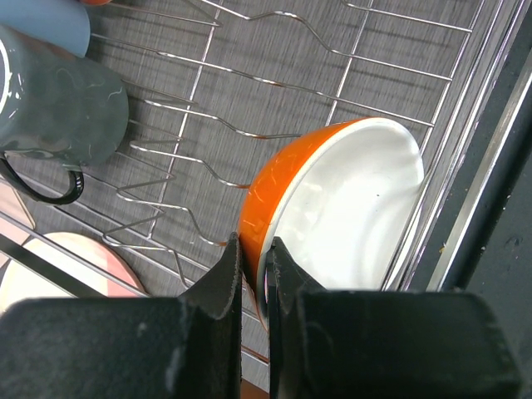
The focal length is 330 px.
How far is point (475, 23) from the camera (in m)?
0.212
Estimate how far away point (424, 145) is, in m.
0.223
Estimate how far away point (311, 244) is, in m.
0.188
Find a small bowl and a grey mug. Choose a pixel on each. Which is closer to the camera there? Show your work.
Small bowl: at (335, 194), depth ≈ 18.7 cm
Grey mug: at (65, 108), depth ≈ 21.6 cm
Compare the depths: 18.7 < 21.6
Closer to the camera: small bowl
